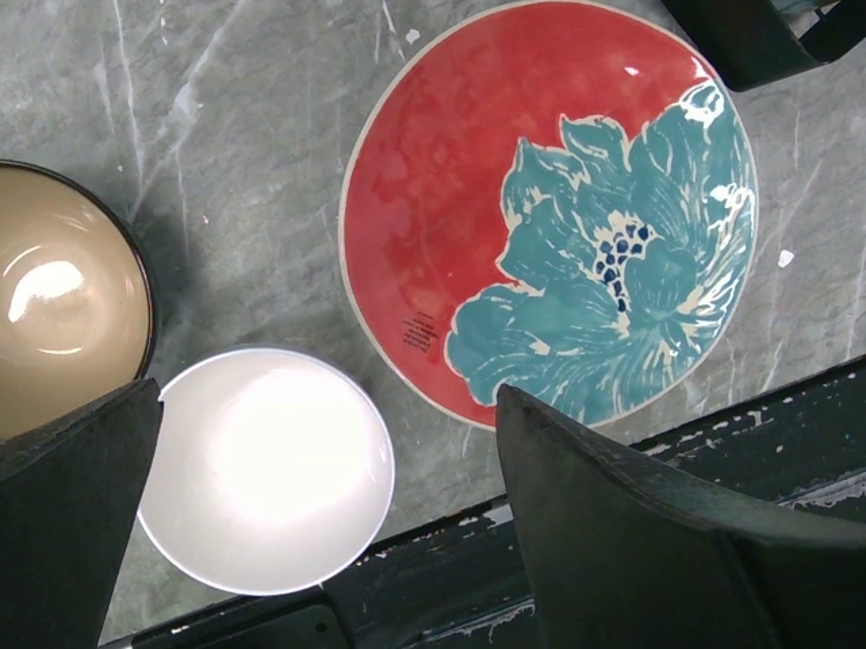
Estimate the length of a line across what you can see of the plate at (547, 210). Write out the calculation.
Real size ~ 21.4 cm
Edges: (340, 219), (756, 208)
Apparent size = sqrt((756 - 340)**2 + (219 - 208)**2) = 416 px
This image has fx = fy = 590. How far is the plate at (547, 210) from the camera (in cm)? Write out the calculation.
Distance = focal length * real size / apparent size = 590 * 21.4 / 416 = 30.4 cm
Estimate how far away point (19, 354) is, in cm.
29.0
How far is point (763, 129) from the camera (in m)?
0.317
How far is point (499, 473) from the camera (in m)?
0.337
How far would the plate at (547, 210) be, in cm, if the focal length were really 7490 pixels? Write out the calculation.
Distance = focal length * real size / apparent size = 7490 * 21.4 / 416 = 385.3 cm
